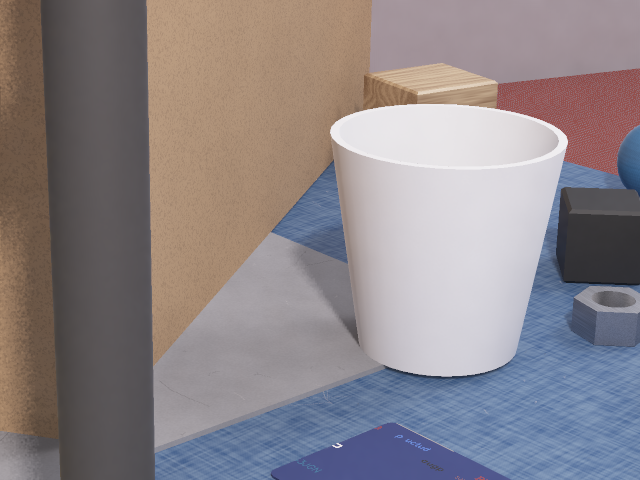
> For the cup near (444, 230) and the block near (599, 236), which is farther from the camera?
block
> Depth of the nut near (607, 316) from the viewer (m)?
0.553
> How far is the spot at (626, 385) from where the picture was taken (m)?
0.525
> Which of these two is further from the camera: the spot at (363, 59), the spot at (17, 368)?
spot at (363, 59)
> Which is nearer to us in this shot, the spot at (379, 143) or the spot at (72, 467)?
spot at (72, 467)
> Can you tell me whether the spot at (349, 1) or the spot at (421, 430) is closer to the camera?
spot at (421, 430)
